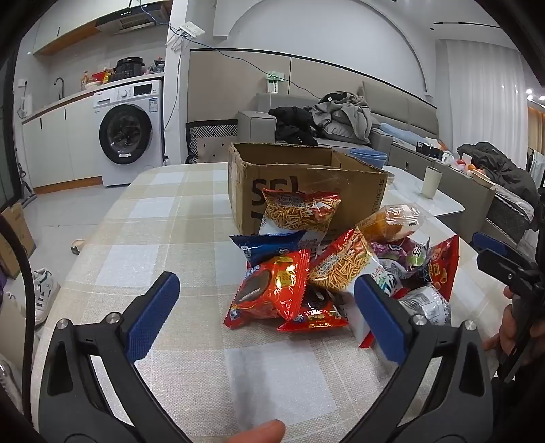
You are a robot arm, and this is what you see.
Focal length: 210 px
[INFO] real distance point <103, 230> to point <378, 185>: 53.4 centimetres
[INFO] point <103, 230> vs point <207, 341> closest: point <207, 341>
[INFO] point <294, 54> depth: 201.1 centimetres
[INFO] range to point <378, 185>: 32.3 centimetres
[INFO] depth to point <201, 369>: 15.5 centimetres
